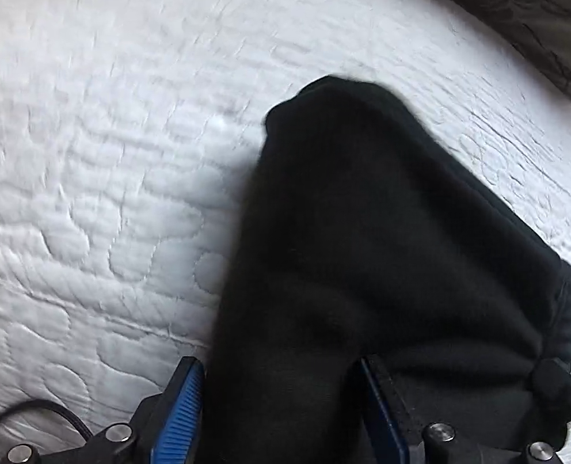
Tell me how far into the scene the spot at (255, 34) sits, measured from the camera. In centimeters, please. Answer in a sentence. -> From where the picture was taken, the spot at (255, 34) is about 18.9 cm away.
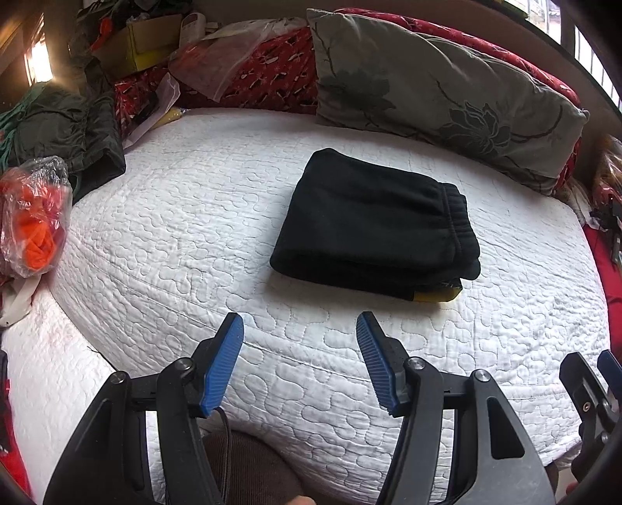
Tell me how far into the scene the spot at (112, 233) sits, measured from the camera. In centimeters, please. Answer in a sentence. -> From where the picture was taken, the spot at (112, 233) is about 27.9 cm away.
